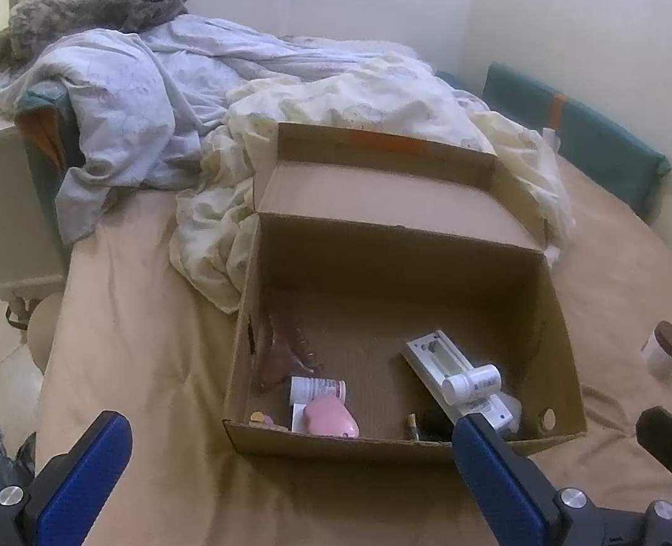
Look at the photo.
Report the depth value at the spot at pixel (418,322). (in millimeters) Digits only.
400

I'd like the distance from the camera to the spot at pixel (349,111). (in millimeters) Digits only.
493

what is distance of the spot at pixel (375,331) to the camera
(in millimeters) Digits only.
387

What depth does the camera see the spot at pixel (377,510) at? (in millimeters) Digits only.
262

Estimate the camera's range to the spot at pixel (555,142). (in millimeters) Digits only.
1205

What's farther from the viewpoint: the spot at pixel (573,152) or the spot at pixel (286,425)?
spot at pixel (573,152)

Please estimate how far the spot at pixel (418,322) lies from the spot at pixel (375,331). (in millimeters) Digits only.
50

